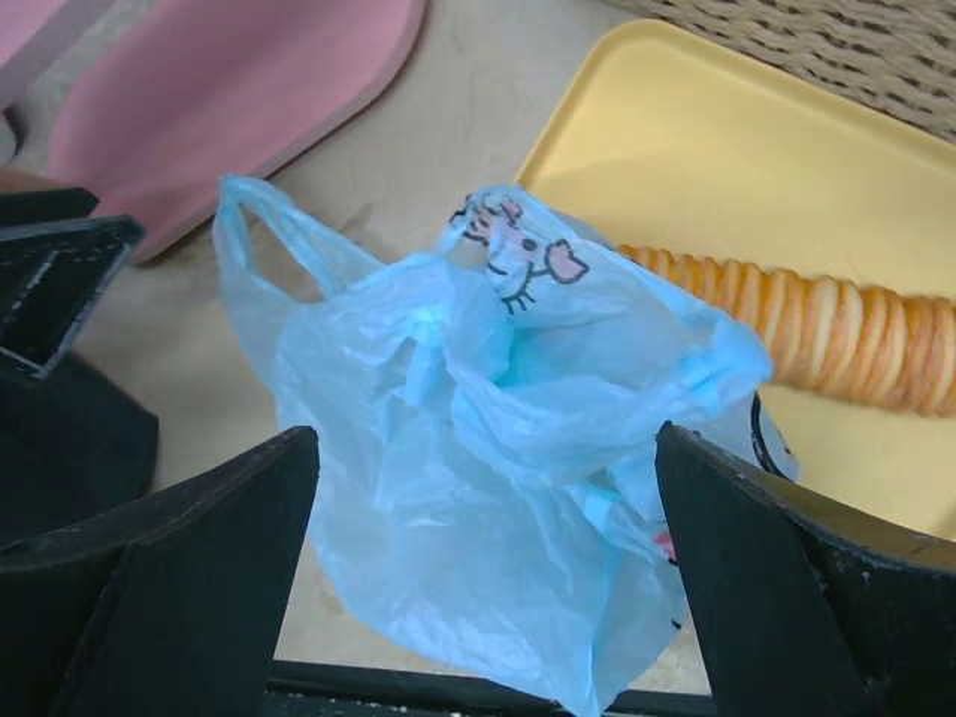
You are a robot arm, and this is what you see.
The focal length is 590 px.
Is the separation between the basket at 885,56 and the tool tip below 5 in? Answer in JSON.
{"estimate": false}

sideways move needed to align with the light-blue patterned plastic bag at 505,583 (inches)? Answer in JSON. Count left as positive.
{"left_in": -0.4}

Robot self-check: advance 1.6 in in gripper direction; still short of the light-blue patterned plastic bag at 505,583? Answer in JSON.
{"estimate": false}

